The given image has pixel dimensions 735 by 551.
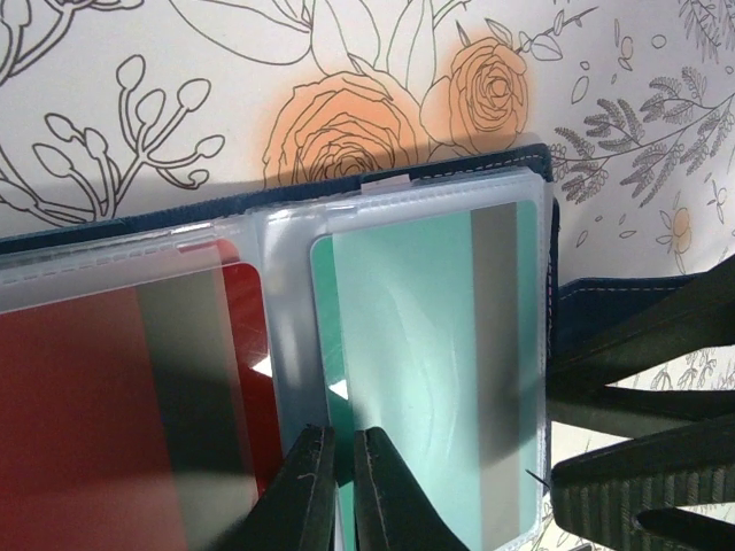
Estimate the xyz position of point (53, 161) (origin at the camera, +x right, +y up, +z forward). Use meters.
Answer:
(-0.046, 0.017, 0.069)

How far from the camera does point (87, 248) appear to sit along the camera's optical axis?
7.0cm

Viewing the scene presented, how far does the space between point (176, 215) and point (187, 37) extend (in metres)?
0.028

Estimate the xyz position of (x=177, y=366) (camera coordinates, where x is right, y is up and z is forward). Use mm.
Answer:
(-30, -14, 76)

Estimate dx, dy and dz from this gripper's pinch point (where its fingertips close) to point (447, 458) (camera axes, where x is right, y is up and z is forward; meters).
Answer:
(0.021, -0.006, 0.015)

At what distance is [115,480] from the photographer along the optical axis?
7.4 cm

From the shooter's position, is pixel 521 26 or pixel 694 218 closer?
pixel 521 26

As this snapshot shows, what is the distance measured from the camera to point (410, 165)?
0.347 feet

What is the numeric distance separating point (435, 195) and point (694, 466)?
67mm

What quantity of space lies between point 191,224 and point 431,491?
3.01 inches

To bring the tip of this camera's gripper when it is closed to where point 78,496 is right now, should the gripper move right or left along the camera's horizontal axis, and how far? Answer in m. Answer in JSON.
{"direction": "left", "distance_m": 0.039}

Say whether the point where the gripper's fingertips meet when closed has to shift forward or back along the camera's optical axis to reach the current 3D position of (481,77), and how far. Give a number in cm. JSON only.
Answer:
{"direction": "forward", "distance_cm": 1.8}

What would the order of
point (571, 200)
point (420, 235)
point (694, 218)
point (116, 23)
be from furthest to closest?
point (694, 218) > point (571, 200) > point (420, 235) > point (116, 23)

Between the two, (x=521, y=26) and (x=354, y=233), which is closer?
(x=354, y=233)

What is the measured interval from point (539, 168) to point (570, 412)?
0.212ft

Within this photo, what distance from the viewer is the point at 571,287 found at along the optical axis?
0.478 ft

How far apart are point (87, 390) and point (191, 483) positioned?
0.080 feet

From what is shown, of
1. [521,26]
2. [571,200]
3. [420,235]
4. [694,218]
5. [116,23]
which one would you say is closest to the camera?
[116,23]

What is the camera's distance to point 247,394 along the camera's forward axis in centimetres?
8.4

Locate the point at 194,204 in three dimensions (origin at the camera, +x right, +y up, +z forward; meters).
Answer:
(-0.029, 0.012, 0.081)

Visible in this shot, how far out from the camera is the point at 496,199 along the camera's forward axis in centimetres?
10.3

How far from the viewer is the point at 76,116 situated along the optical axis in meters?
0.069

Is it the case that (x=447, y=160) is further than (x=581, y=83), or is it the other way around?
(x=581, y=83)

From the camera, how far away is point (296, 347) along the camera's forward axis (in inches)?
3.43

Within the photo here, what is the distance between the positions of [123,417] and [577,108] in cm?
12.9

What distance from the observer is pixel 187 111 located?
7.8cm

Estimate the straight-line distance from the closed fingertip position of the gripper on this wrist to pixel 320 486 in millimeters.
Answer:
24
